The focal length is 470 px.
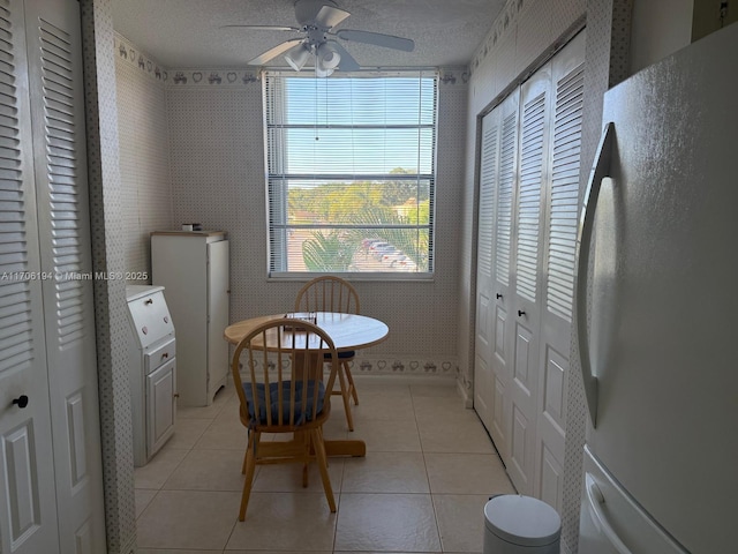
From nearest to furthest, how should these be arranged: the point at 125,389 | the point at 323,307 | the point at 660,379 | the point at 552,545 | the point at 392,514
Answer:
the point at 660,379 < the point at 552,545 < the point at 125,389 < the point at 392,514 < the point at 323,307

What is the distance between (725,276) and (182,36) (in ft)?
10.9

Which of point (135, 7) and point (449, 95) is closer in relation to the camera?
point (135, 7)

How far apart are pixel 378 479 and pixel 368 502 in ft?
0.73

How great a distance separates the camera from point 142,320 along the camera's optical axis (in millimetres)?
2689

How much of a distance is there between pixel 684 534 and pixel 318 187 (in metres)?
3.51

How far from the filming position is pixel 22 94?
1.34 metres

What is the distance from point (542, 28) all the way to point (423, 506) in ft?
7.40

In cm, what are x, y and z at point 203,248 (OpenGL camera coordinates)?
(-118, 20, -337)

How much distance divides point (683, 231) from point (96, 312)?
5.75 feet

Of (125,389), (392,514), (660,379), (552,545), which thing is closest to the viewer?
(660,379)

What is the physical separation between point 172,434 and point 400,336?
73.3 inches

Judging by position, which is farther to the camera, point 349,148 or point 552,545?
point 349,148

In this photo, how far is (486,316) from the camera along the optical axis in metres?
3.14

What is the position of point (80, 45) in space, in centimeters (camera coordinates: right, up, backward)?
(-96, 77, -157)

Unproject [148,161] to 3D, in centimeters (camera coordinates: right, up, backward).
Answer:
(-162, 85, -347)

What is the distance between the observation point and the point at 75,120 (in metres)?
1.57

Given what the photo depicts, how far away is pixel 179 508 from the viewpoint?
2.29 metres

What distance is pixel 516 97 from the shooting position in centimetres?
256

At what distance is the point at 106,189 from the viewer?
1667 mm

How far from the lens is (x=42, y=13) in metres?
1.40

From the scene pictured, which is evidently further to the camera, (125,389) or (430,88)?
(430,88)

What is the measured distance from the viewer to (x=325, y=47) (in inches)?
99.5
